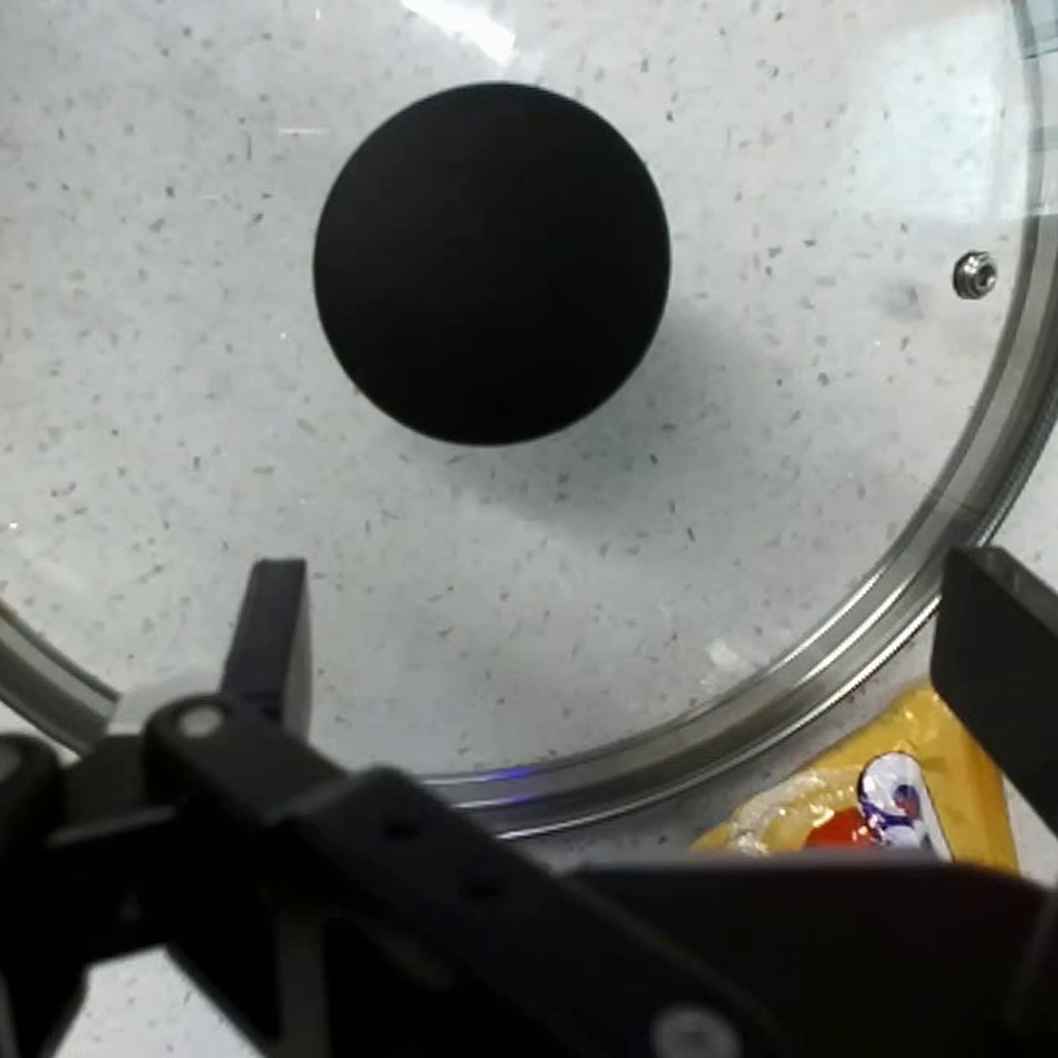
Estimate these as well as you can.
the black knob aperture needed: 2.2 inches
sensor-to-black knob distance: 7.2 inches
